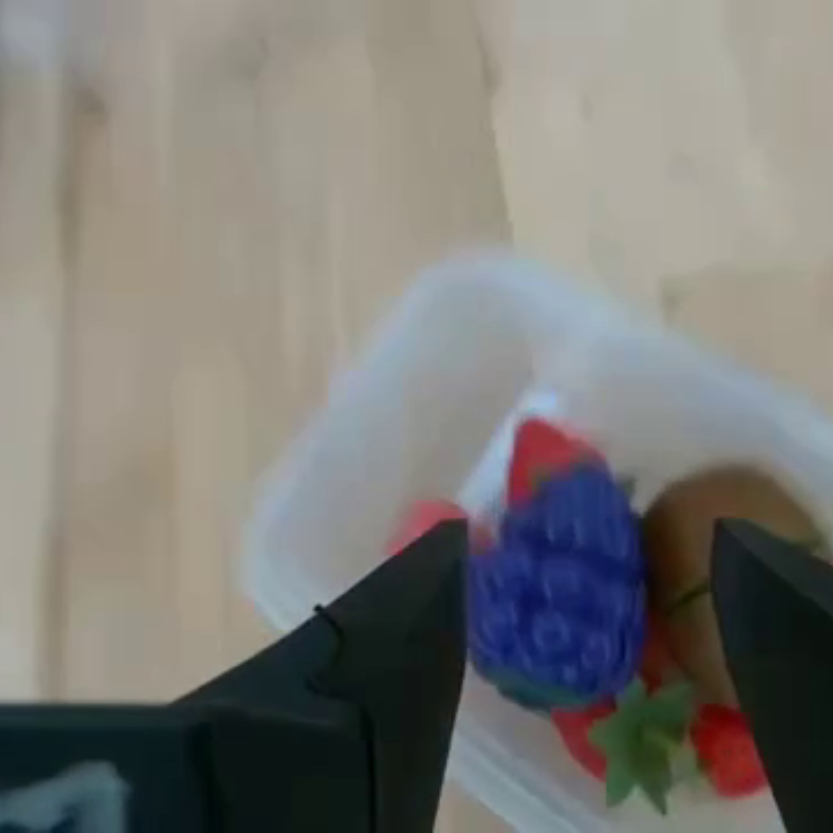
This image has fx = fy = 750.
[request] how much do we translate the arm in the plane at right angles to the fingers to target the red berry at (723, 739)
Use a full sentence.
[reply] Lining the jaws up with the red berry at (723, 739) requires a translation of 4.0 centimetres to the right and 8.3 centimetres down.
[request] How far should I advance the hand so its fingertips are level with the red berry at (723, 739)? Use a full sentence.
[reply] In the gripper's forward direction, the gap from the tips to the red berry at (723, 739) measures 4.9 centimetres.
